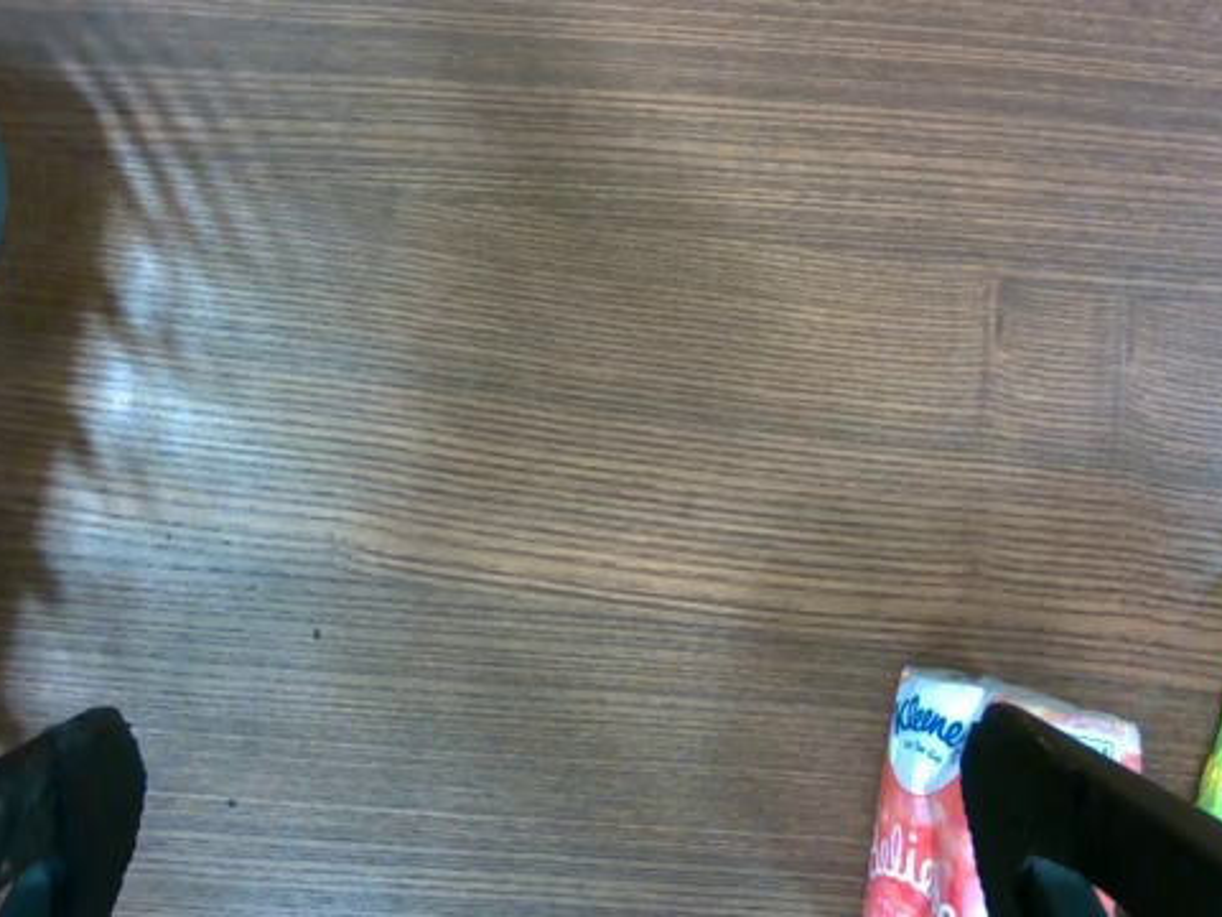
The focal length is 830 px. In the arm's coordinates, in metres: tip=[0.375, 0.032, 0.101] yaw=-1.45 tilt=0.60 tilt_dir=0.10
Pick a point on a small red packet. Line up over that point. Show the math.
Small red packet: pixel (920, 869)
Spot straight below the gripper: (550, 661)
Gap right in the image ≈ 0.079 m
Gap up in the image ≈ -0.041 m
Image right, in the arm's axes = (cos(yaw), sin(yaw)) = (cos(-1.45), sin(-1.45)) = (0.121, -0.993)
Image up, in the arm's axes = (-sin(yaw), cos(yaw)) = (0.993, 0.121)
Move = gap right × image right + gap up × image up = 0.079 × (0.121, -0.993) + (-0.041) × (0.993, 0.121) = (-0.031, -0.083) m
New position = tip + move = (0.375, 0.032) + (-0.031, -0.083) = (0.344, -0.051) m
Distance to move = √((-0.031)² + (-0.083)²) = 0.089 m
Lined up before the move (within 0.02 m)? 0.089 ≥ 0.02, so no
